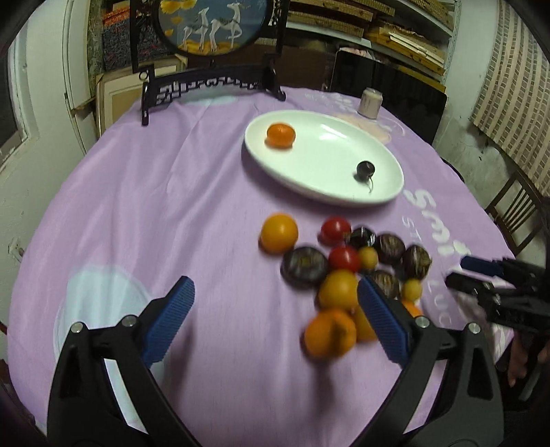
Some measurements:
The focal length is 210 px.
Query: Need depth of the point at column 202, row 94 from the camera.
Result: About 47.6 cm
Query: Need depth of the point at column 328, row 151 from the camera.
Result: About 34.0 cm
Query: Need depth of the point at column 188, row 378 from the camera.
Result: About 11.4 cm
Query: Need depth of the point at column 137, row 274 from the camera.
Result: About 15.8 cm
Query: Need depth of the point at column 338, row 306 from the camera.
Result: About 15.0 cm
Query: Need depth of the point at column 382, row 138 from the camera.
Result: About 43.5 cm
